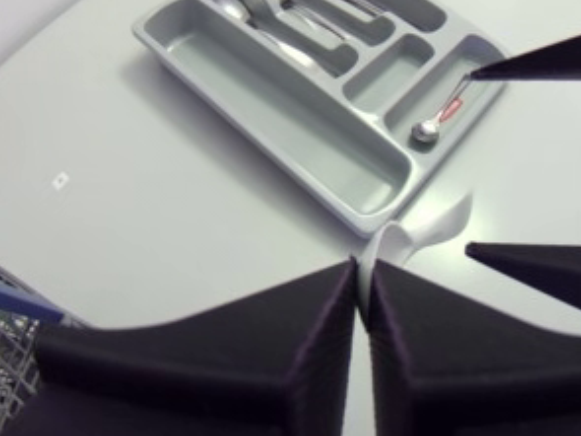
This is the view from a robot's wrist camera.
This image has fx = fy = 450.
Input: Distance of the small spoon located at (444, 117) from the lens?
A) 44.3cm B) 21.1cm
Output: A
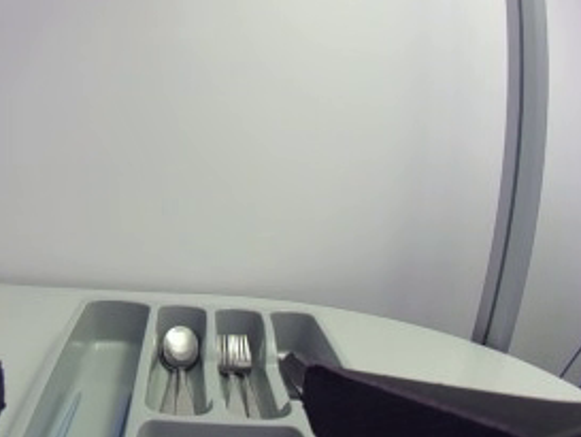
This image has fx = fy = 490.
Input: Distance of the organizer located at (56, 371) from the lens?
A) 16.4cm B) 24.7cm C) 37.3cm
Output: C
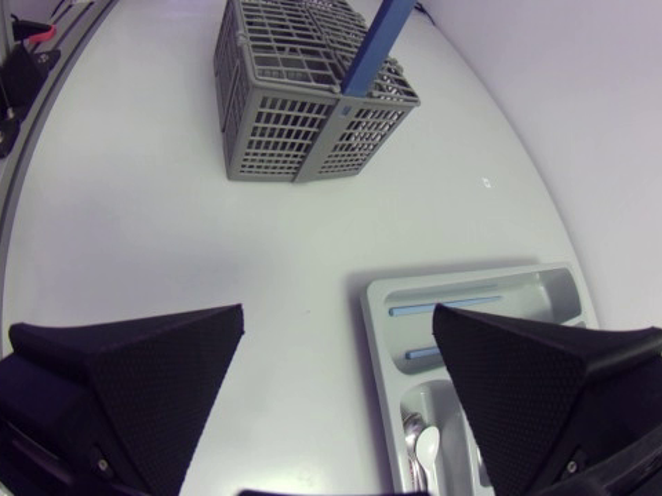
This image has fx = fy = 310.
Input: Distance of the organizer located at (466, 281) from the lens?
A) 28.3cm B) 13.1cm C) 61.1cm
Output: A
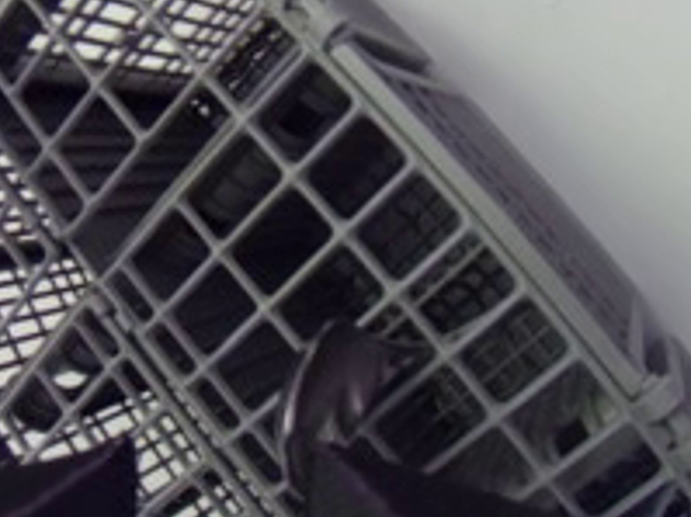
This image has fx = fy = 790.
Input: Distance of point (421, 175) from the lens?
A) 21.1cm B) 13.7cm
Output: B
